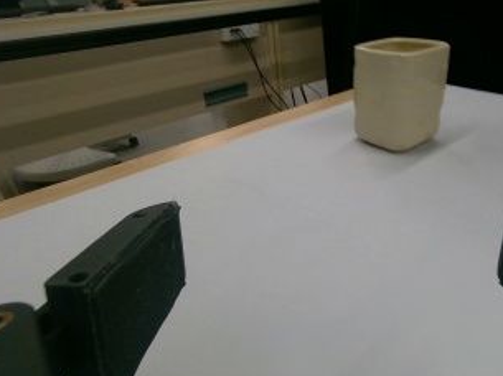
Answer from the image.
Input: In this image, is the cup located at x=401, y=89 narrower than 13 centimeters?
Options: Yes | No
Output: Yes
